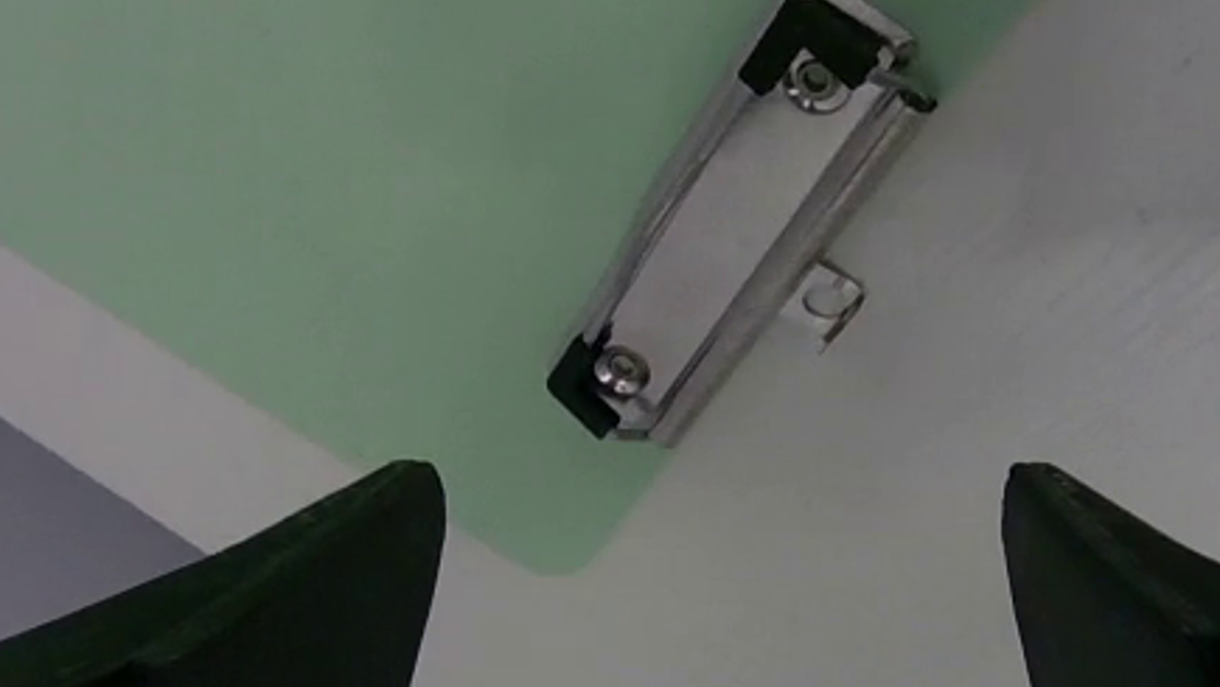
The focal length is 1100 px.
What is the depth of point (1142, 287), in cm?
17.6
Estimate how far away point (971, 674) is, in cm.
24.4
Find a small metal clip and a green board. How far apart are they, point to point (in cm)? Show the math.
Small metal clip: at (783, 155), depth ≈ 17.8 cm
Green board: at (301, 9), depth ≈ 18.9 cm
Difference in the image plane ≈ 8.8 cm
Depth difference = 18.9 − 17.8 = 1.1 cm
Distance = √(difference in the image plane² + depth difference²) = √(8.8² + 1.1²) = 8.9 cm
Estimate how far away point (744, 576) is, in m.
0.245
